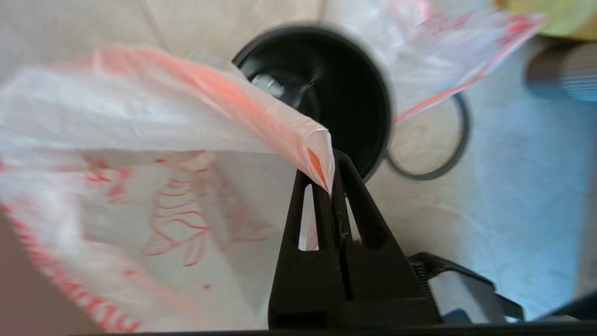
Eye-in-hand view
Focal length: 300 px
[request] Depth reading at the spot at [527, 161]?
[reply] Estimated at 874 mm.
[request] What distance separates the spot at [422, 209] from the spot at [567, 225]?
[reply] Estimated: 551 mm.
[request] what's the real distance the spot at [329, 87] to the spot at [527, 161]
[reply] Estimated: 700 mm.
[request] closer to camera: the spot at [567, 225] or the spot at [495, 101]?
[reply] The spot at [495, 101], I think.
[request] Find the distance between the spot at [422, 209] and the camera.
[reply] Maybe 822 mm.
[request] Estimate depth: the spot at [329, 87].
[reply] Maybe 586 mm.
